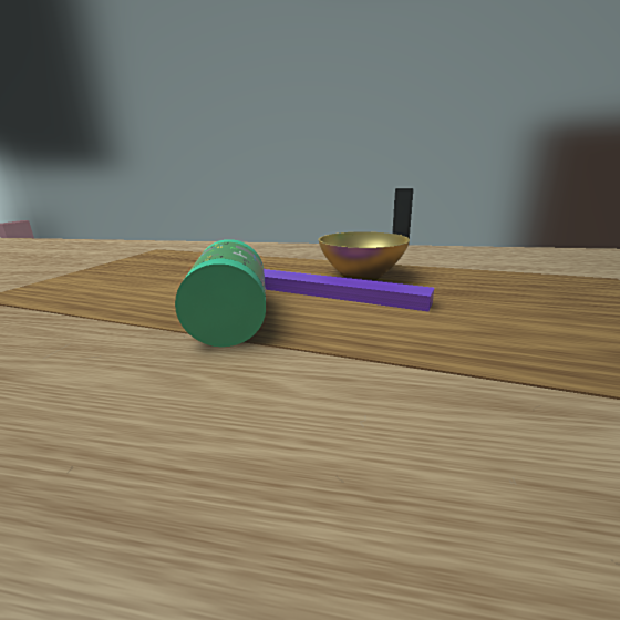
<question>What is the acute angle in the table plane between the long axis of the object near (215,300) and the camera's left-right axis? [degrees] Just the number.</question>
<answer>82</answer>
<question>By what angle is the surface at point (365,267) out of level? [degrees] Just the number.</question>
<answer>53</answer>
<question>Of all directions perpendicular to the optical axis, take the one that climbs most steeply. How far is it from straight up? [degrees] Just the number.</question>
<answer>21</answer>
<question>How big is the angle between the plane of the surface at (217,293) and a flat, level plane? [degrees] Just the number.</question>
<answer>90</answer>
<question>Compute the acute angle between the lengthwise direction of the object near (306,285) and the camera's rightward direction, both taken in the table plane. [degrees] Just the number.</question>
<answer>25</answer>
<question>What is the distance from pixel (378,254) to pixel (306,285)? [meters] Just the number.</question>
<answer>0.078</answer>
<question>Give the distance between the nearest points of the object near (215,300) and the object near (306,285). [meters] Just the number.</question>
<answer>0.009</answer>
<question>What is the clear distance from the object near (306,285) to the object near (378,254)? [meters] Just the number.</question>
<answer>0.019</answer>
